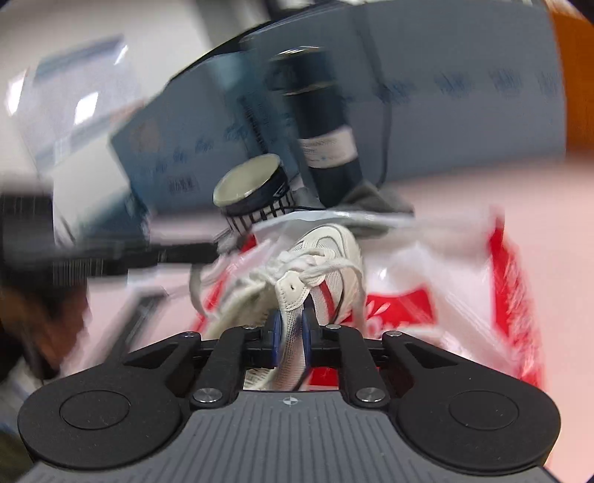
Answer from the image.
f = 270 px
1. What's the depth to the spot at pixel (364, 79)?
The spot at pixel (364, 79) has a depth from the camera of 314 millimeters.
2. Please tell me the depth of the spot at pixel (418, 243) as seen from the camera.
The depth of the spot at pixel (418, 243) is 250 millimeters.
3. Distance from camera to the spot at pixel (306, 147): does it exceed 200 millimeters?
yes
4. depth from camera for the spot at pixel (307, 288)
Relative to the camera, the spot at pixel (307, 288) sits at a depth of 164 millimeters.
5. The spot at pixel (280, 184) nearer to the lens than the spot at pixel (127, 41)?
yes
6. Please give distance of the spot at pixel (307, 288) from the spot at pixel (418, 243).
The estimated distance from the spot at pixel (418, 243) to the spot at pixel (307, 288) is 148 millimeters.
